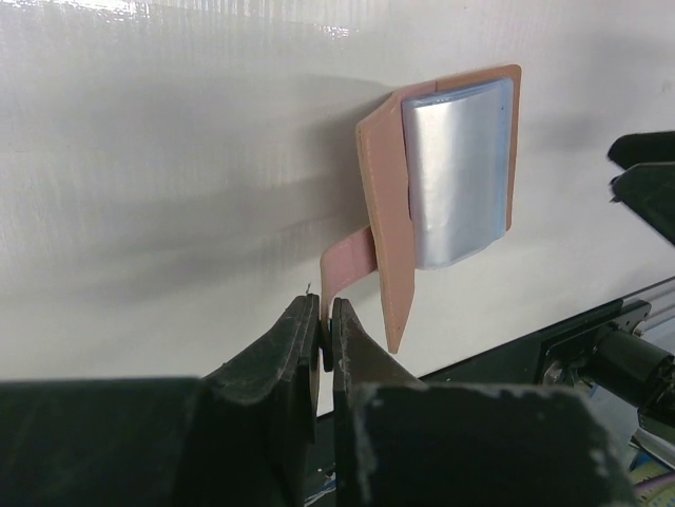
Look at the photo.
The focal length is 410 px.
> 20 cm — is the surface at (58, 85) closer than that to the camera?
Yep.
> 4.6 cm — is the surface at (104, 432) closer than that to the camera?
Yep.
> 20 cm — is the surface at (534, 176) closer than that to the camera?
Nope.
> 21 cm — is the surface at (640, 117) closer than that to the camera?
Nope.
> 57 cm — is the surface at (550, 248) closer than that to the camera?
Yep.
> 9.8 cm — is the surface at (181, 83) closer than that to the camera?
Nope.
